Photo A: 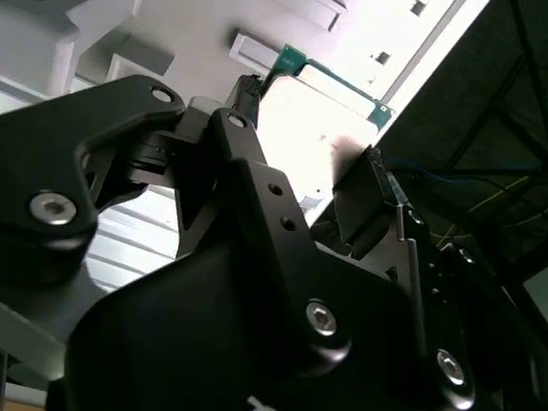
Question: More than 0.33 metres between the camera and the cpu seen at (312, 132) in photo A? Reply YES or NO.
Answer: NO

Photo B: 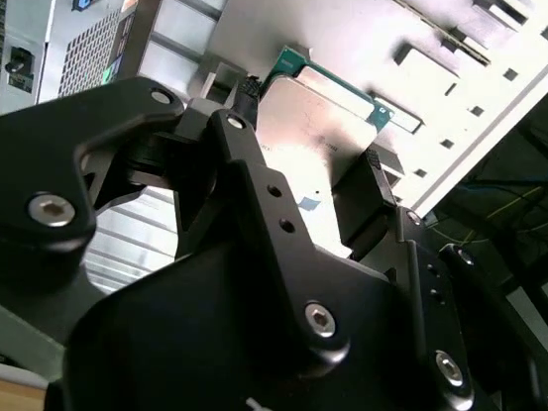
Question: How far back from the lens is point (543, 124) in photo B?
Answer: 1.236 metres, roughly.

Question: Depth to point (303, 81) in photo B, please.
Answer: Depth: 0.133 metres.

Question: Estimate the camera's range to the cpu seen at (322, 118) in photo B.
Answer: I'd say 0.141 metres.

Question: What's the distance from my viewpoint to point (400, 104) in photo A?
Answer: Somewhere near 0.316 metres.

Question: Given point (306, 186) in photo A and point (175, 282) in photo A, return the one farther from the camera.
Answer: I think point (306, 186) in photo A.

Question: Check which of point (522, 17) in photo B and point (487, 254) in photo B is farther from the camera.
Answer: Farther: point (487, 254) in photo B

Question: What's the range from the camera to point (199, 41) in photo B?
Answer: I'd estimate 0.326 metres.

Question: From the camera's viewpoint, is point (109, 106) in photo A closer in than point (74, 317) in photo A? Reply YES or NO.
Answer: NO

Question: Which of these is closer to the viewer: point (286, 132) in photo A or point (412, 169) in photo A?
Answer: Point (286, 132) in photo A is closest.

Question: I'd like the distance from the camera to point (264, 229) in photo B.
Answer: That's 0.079 metres.

